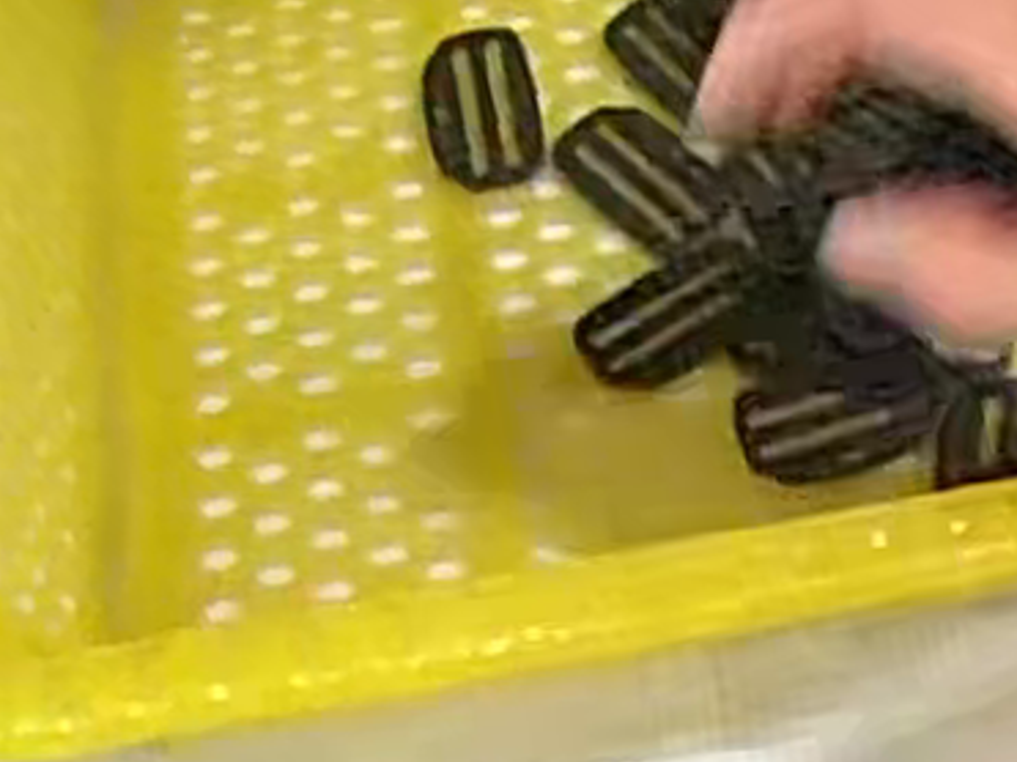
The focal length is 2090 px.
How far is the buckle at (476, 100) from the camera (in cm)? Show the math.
Edges: (484, 27), (483, 191)
Actual size ~ 4.0 cm
Size in the image = sqrt((484 - 483)**2 + (191 - 27)**2) = 164 px
Distance from the camera = focal length * actual size / size in the image = 2090 * 4.0 / 164 = 51.0 cm
